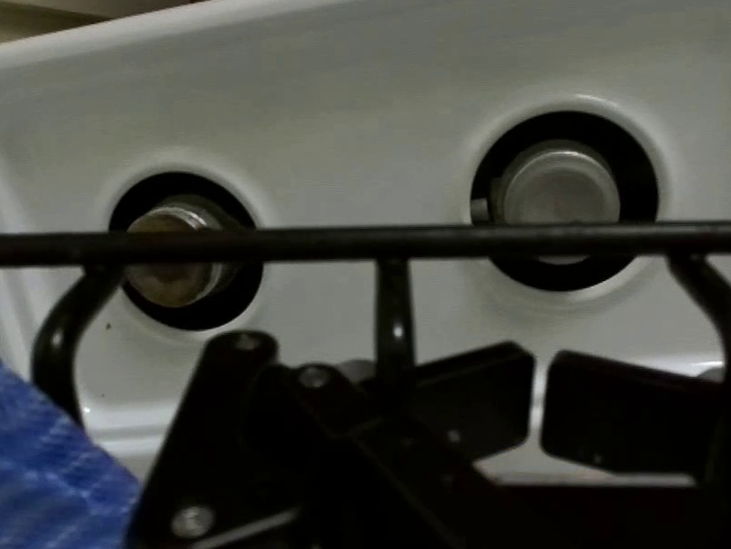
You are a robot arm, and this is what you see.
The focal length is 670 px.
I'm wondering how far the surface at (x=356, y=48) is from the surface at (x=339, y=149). The distance is about 5.6 centimetres.
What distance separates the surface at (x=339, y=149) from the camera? Roughly 37.7 centimetres from the viewpoint.
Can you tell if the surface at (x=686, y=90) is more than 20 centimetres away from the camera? Yes
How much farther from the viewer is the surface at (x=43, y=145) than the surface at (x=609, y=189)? 5.9 centimetres more distance.
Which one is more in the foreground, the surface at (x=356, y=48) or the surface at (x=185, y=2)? The surface at (x=356, y=48) is the nearer one.
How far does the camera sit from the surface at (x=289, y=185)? Roughly 39.0 centimetres from the viewpoint.
